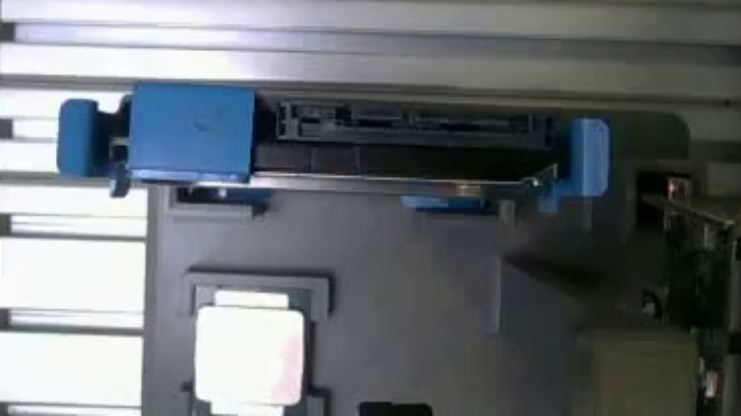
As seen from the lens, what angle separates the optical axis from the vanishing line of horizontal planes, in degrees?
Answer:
86°.
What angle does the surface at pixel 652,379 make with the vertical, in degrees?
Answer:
88°.
